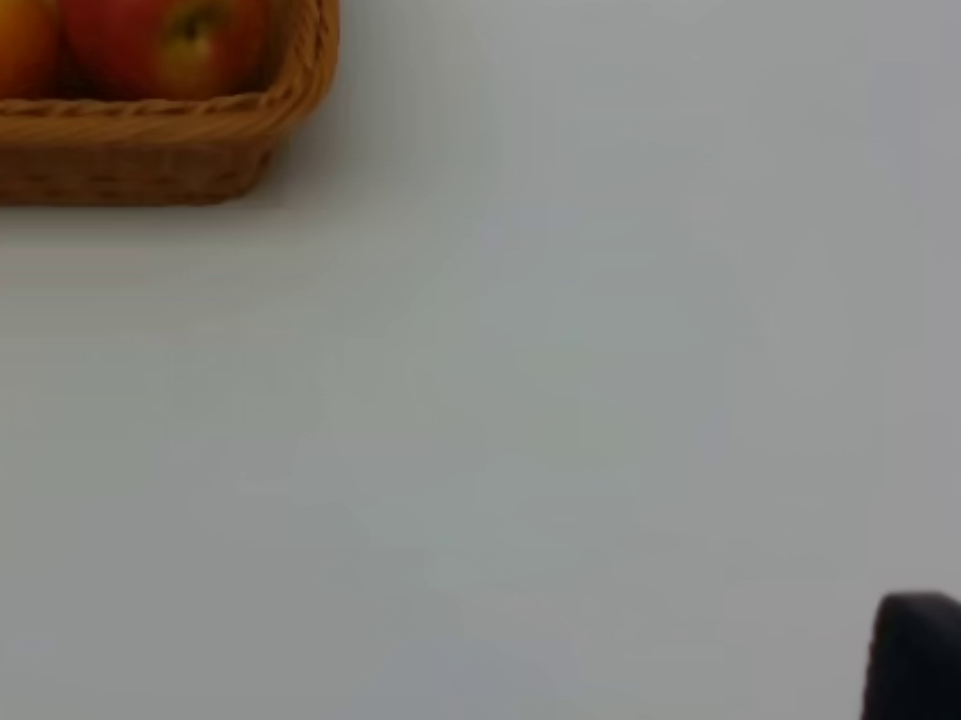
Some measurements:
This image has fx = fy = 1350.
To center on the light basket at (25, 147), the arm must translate left.
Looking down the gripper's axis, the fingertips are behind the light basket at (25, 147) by 38.8 centimeters.
